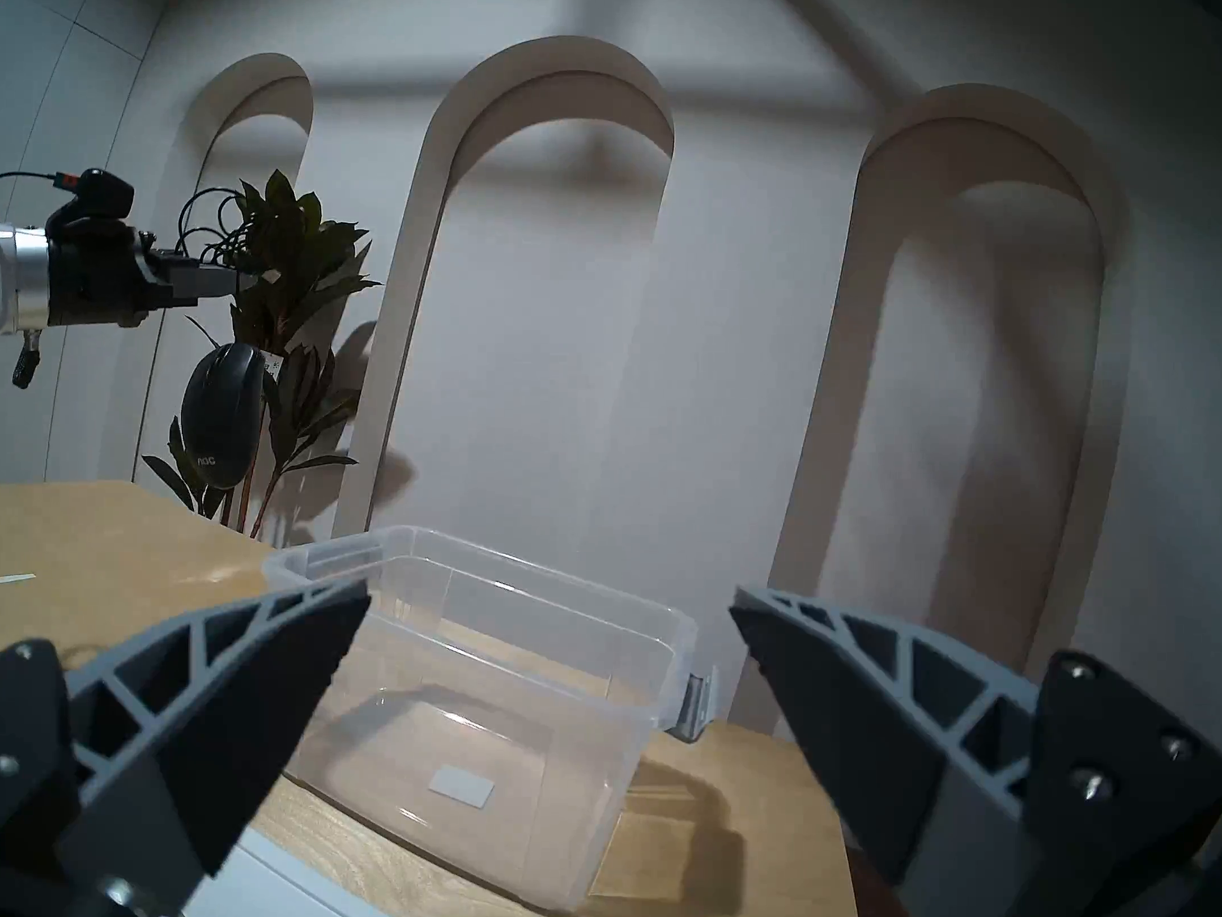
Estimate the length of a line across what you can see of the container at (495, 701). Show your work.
Real size ~ 23.4 cm
Opposite edges: (405, 840), (498, 553)
Apparent size = sqrt((498 - 405)**2 + (840 - 553)**2) = 302 px
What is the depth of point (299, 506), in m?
1.792
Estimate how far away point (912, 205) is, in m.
1.465
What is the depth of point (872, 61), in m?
1.329
